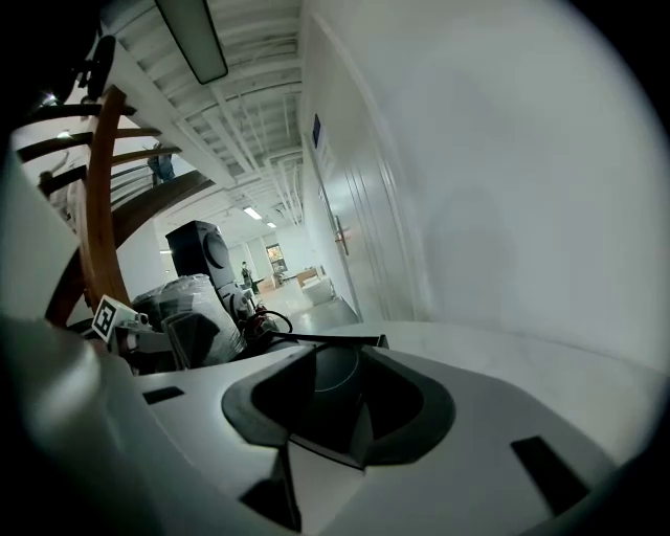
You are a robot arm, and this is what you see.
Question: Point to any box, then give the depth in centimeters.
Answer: (x=314, y=339), 24 cm

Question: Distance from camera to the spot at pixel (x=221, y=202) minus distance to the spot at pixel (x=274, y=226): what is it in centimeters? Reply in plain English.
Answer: About -193 cm.

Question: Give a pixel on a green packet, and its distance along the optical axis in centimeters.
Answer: I don't see any green packet in this image.

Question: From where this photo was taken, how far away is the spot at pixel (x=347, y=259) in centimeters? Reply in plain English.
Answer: It's 146 cm away.

